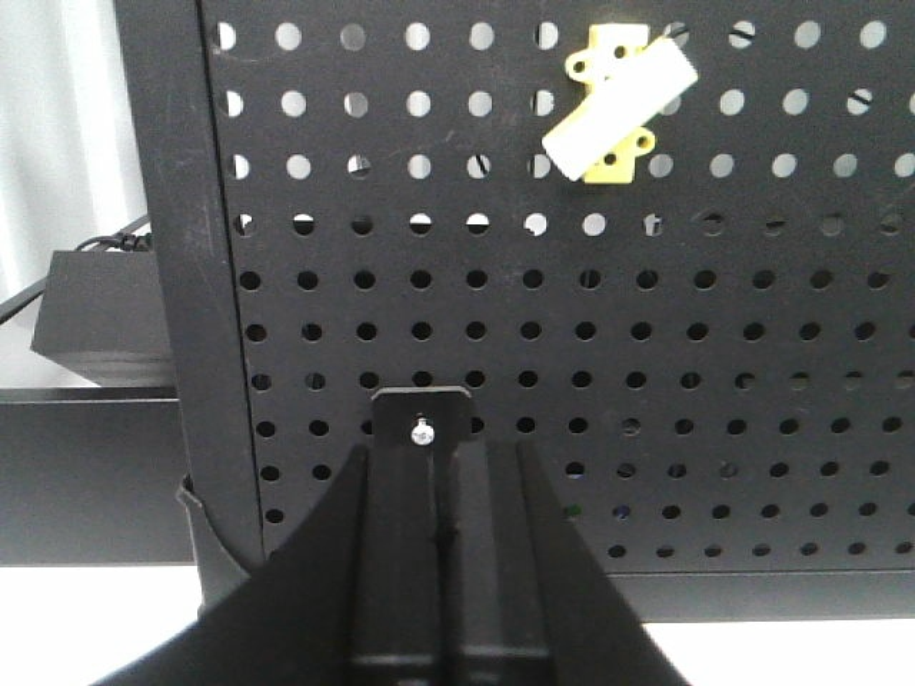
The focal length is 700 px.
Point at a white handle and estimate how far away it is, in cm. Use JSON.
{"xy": [619, 107], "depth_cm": 16.4}
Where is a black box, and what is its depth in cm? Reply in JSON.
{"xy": [100, 313], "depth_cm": 25.3}
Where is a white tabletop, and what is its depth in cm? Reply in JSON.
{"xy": [801, 652], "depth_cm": 23.5}
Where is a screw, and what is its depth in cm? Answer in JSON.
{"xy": [422, 435], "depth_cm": 21.0}
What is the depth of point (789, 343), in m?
0.202
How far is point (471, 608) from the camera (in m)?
0.074
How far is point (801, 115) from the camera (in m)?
0.178
